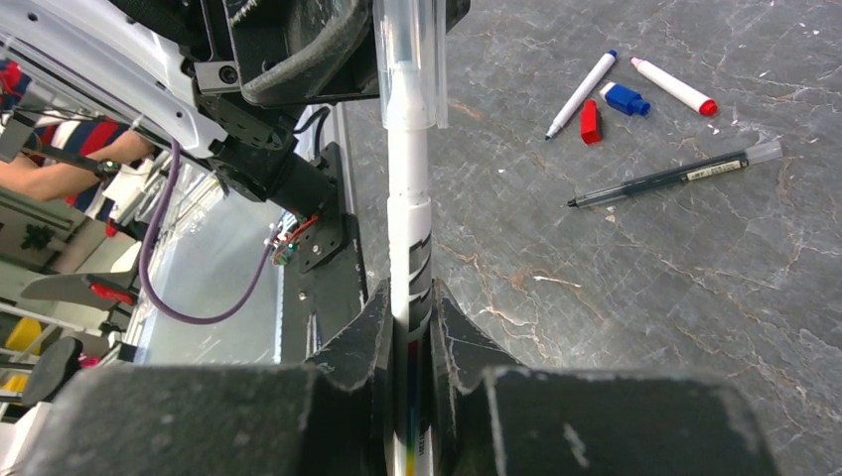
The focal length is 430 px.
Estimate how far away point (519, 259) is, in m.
0.307
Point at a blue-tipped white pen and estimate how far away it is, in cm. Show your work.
Position in the image: (581, 94)
Edge pixels: (546, 137), (614, 51)
Size in pixels = √((614 - 546)² + (137 - 51)²) = 110 px
Actual size ≈ 8.3 cm
Distance from the camera = focal length × actual size / size in pixels = 430 × 8.3 / 110 = 32.4 cm
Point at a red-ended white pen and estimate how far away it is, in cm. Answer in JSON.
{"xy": [673, 86], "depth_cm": 28.2}
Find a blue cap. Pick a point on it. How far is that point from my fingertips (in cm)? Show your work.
Where the fingertips would meet: at (414, 287), depth ≈ 15.0 cm
Blue cap: at (627, 97), depth ≈ 29.8 cm
Forward = object depth - fingertip depth = 29.8 - 15.0 = 14.8 cm
Right of the fingertips ≈ 14.7 cm
Down from the fingertips ≈ -11.6 cm
Distance = √(forward² + right² + down²) = √(14.8² + 14.7² + (-11.6)²) = 23.9 cm
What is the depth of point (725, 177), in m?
0.242
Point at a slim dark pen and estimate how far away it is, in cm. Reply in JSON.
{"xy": [675, 178], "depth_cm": 25.3}
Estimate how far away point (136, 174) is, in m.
1.257
